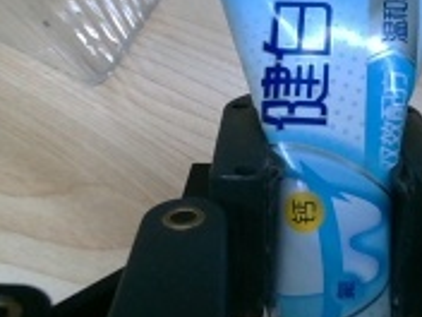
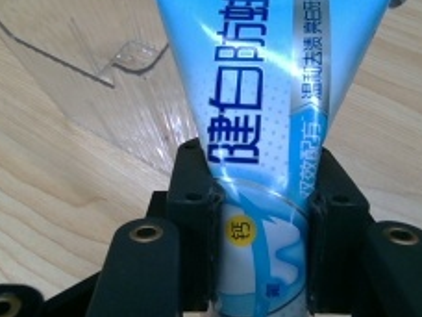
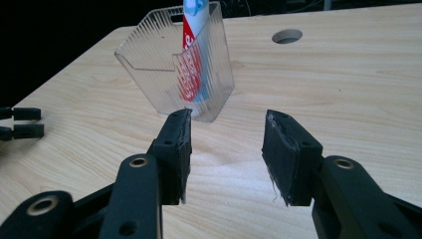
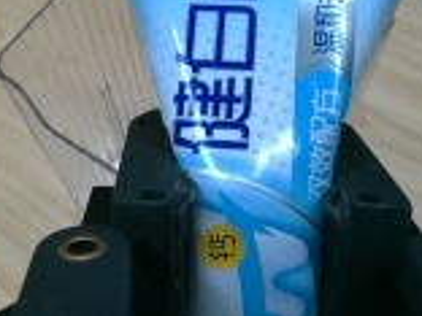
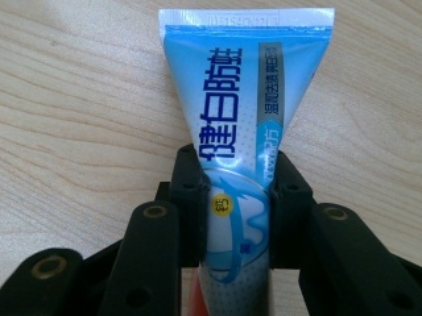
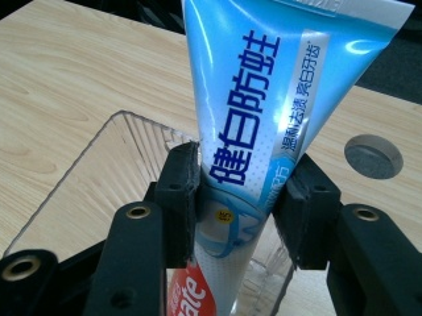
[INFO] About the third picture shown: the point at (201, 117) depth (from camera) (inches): 11.0
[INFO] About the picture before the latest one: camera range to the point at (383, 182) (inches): 5.0
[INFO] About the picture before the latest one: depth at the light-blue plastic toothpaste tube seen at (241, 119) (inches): 3.2
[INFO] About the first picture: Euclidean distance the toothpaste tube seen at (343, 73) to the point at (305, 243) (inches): 1.1
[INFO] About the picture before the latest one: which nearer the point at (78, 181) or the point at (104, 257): point at (104, 257)
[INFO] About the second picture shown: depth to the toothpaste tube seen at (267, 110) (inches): 3.2
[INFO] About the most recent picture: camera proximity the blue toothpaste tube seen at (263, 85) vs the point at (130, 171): blue toothpaste tube seen at (263, 85)
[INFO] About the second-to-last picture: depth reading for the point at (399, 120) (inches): 5.1
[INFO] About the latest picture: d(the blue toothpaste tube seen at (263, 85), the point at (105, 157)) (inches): 4.2
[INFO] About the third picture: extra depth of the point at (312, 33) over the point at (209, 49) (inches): 4.7
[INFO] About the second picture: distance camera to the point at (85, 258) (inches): 9.0
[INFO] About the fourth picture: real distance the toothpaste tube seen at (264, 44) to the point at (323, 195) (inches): 0.9
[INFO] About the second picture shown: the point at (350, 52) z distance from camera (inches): 3.3
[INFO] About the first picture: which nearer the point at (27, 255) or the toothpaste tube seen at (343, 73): toothpaste tube seen at (343, 73)
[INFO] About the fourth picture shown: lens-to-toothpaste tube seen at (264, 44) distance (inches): 3.3
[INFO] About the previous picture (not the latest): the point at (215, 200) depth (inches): 3.2
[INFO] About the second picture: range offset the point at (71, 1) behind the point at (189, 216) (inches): 6.3
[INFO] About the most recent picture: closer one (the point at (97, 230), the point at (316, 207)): point at (316, 207)
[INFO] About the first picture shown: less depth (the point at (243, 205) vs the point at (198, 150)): point at (243, 205)
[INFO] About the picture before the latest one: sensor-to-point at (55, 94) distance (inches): 4.5
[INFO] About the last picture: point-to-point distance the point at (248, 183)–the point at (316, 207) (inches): 0.8
